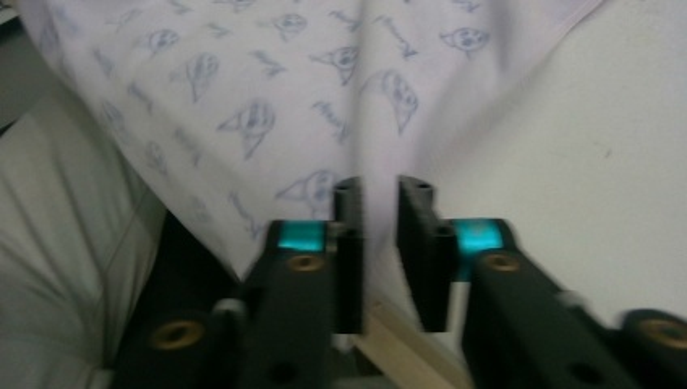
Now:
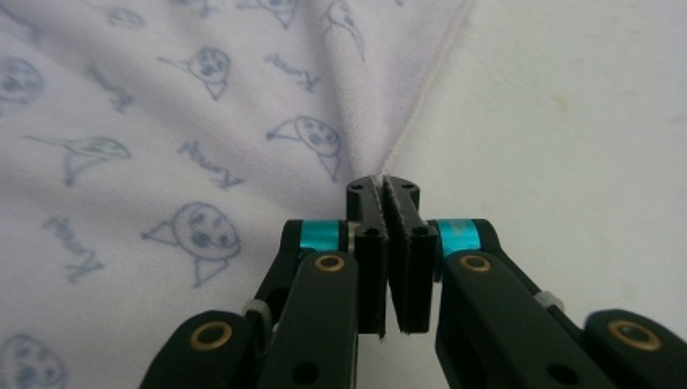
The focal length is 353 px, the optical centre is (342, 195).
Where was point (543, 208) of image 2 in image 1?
out of view
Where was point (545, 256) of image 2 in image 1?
out of view
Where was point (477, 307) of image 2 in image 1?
on the gripper
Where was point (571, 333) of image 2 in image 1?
on the gripper
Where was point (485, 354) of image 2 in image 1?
on the gripper
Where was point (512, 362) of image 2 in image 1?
on the gripper
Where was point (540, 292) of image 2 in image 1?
on the gripper
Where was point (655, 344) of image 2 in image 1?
on the gripper
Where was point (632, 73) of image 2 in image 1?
out of view
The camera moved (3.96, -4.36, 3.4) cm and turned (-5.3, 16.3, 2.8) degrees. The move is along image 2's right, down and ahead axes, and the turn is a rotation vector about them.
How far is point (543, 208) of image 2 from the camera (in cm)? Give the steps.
Match in image 1: out of view, so can't triangulate
Depth by eye ≈ 13.2 cm
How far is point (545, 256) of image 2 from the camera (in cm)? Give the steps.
Match in image 1: out of view, so can't triangulate
Depth by eye ≈ 12.4 cm
